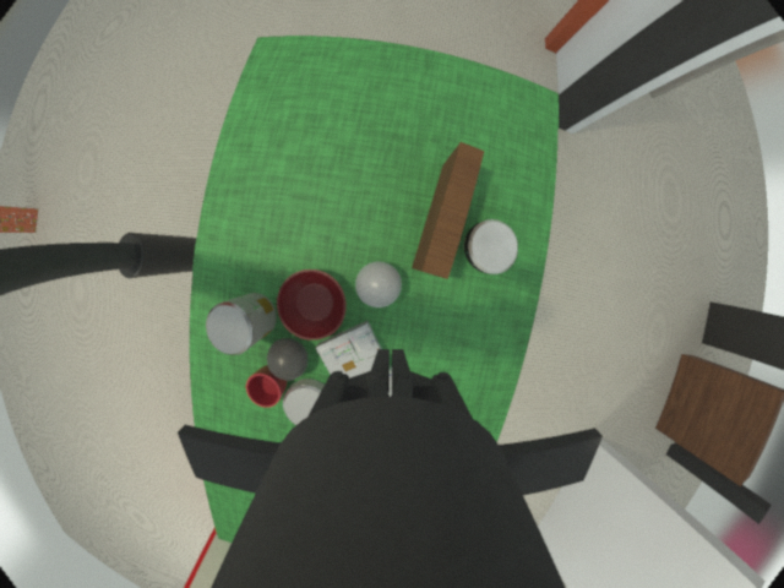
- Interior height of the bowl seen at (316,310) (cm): 2.9
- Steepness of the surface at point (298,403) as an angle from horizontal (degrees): 0
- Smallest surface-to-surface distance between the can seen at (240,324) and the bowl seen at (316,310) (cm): 1.5
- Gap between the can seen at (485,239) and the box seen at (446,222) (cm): 3.4
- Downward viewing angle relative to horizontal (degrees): 82
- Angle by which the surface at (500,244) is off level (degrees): 0
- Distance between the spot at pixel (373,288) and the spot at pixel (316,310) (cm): 11.4
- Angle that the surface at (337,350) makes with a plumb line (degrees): 90
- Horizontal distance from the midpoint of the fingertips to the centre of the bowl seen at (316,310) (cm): 10.3
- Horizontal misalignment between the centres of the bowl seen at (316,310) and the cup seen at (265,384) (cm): 16.2
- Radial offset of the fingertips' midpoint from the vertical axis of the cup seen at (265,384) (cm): 24.0
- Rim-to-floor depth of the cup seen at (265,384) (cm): 4.1
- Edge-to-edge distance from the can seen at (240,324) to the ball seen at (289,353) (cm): 1.7
